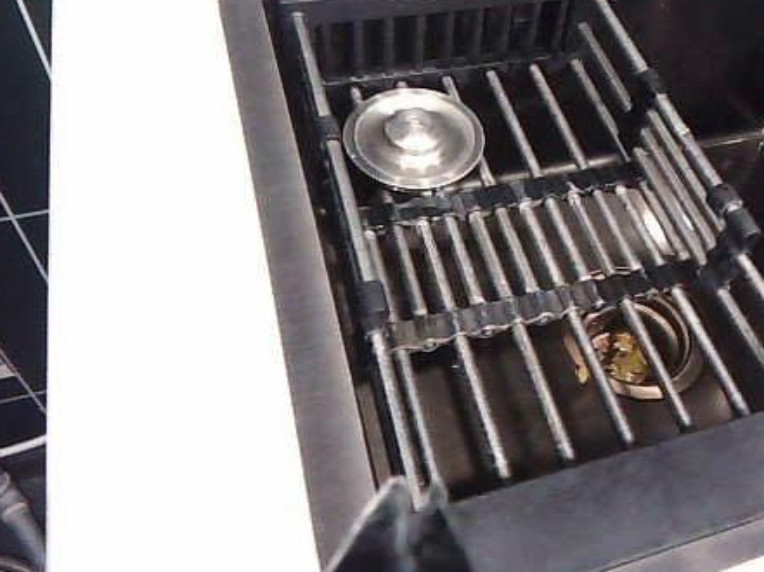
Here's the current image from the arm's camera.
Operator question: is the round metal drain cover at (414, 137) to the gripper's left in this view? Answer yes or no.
yes
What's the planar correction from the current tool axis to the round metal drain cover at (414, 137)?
left 1.7 inches and down 4.7 inches
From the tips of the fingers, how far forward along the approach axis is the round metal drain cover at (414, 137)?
14.6 inches
